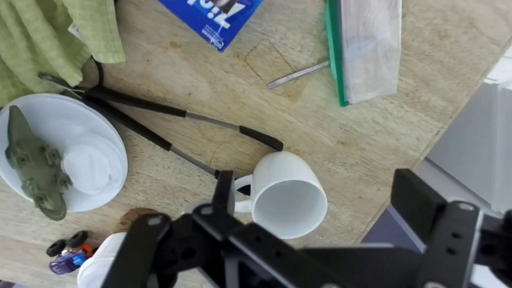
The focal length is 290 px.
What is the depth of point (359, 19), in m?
0.37
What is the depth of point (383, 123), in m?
0.44
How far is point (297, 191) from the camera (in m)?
0.43
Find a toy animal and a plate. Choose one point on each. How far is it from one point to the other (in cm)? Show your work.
Toy animal: pixel (37, 160), depth ≈ 38.4 cm
Plate: pixel (90, 117), depth ≈ 38.3 cm
Difference in the image plane ≈ 8.9 cm
Depth difference = 38.4 - 38.3 = 0.1 cm
Distance = √(difference in the image plane² + depth difference²) = √(8.9² + 0.1²) = 8.9 cm
